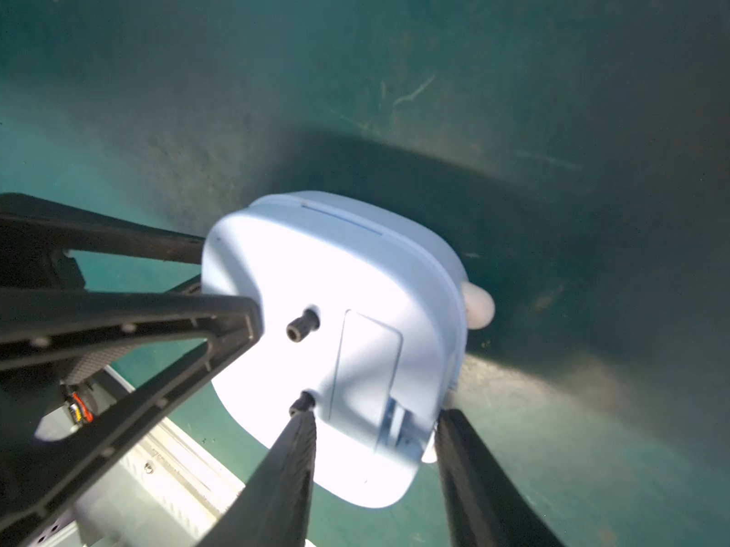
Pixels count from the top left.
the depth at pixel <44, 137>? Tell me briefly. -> Approximately 20.4 centimeters.
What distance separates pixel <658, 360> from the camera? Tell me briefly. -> About 9.0 centimeters from the camera.
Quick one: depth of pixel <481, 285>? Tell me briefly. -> 10.5 centimeters, roughly.
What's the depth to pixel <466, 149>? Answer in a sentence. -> It's 9.4 centimeters away.
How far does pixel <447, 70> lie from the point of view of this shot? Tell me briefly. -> Looks like 8.9 centimeters.
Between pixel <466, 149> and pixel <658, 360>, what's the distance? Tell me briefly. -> Straight line: 8.0 centimeters.
